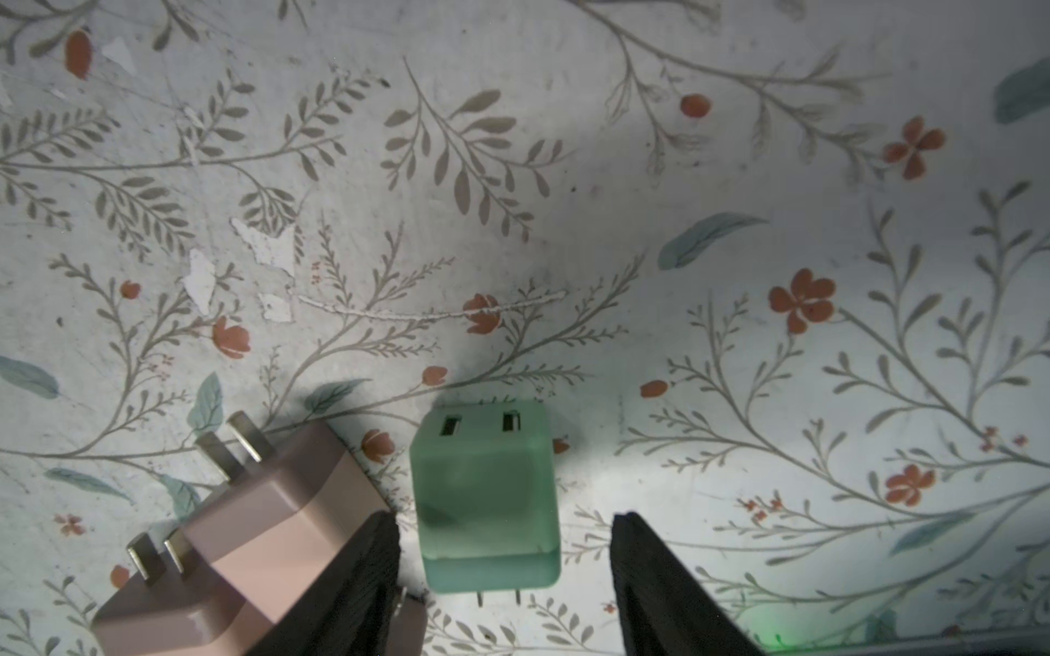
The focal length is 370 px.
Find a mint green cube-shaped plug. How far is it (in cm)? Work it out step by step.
Position in the image: (485, 493)
Edges: (415, 504), (555, 493)
Apparent size = sqrt((555 - 415)**2 + (504 - 493)**2) = 140 px
True size ~ 3.9 cm
Distance from the camera = focal length * true size / apparent size = 370 * 3.9 / 140 = 10.3 cm
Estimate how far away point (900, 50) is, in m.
0.099
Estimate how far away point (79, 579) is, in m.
0.144
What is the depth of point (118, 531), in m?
0.139
